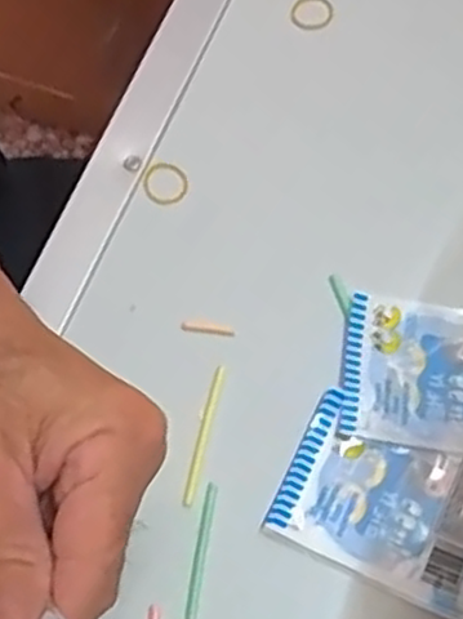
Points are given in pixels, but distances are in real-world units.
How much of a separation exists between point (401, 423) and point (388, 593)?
7.0cm

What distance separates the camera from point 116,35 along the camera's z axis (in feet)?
2.592

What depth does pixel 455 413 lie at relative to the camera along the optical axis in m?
0.367

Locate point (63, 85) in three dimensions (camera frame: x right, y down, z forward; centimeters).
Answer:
(-15.7, -20.4, 87.6)

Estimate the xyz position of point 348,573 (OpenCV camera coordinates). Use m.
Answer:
(0.046, 0.104, 0.335)

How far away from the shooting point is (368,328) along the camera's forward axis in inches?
14.87

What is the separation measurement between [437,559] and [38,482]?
0.169m

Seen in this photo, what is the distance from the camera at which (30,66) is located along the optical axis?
2.901ft

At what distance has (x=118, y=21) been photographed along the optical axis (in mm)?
777

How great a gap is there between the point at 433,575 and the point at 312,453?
69 mm

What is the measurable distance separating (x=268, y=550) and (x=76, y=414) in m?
0.118

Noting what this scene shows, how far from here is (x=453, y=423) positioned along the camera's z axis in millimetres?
365

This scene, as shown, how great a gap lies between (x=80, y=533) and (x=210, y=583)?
0.102 m

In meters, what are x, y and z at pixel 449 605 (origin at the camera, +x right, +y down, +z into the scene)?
(0.085, 0.115, 0.328)

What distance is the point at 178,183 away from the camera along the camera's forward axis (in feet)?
1.341

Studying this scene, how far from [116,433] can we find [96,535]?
3.1cm

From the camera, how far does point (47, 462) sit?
0.256 m

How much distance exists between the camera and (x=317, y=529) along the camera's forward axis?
0.343 meters

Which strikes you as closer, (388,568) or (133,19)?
(388,568)
